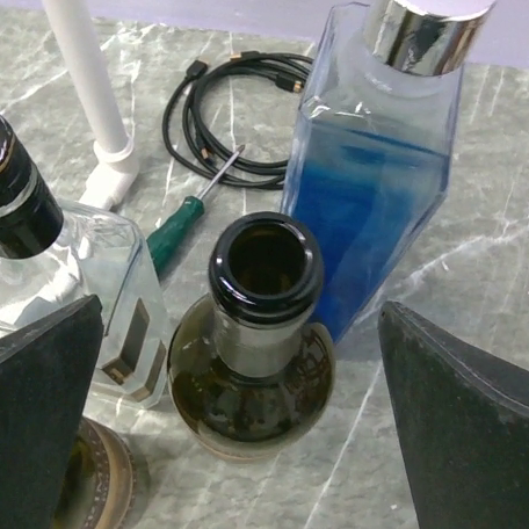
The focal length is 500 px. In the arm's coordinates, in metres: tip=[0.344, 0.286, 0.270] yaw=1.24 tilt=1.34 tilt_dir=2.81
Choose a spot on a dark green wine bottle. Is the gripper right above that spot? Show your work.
Dark green wine bottle: pixel (249, 363)
Spot straight below the gripper: (238, 311)
Gap right in the image ≈ 0.003 m
Gap up in the image ≈ -0.009 m
Image right, in the arm's axes = (cos(yaw), sin(yaw)) = (cos(1.24), sin(1.24)) = (0.325, 0.946)
Image up, in the arm's axes = (-sin(yaw), cos(yaw)) = (-0.946, 0.325)
Move = gap right · image right + gap up · image up = 0.003 · (0.325, 0.946) + (-0.009) · (-0.946, 0.325) = (0.009, 0.000) m
Target = tip + move = (0.344, 0.286) + (0.009, 0.000) = (0.353, 0.286) m
Distance to move = √(0.009² + 0.000²) = 0.009 m
Lined up (within 0.02 m)? 0.009 < 0.02, so yes
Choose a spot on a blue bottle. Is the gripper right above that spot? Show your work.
Blue bottle: pixel (376, 122)
Spot straight below the gripper: (238, 311)
Gap right in the image ≈ 0.043 m
Gap up in the image ≈ 0.058 m
Image right, in the arm's axes = (cos(yaw), sin(yaw)) = (cos(1.24), sin(1.24)) = (0.325, 0.946)
Image up, in the arm's axes = (-sin(yaw), cos(yaw)) = (-0.946, 0.325)
Move = gap right · image right + gap up · image up = 0.043 · (0.325, 0.946) + 0.058 · (-0.946, 0.325) = (-0.041, 0.060) m
Target = tip + move = (0.344, 0.286) + (-0.041, 0.060) = (0.303, 0.346) m
Distance to move = √((-0.041)² + 0.060²) = 0.073 m
Lined up (within 0.02 m)? 0.073 ≥ 0.02, so no
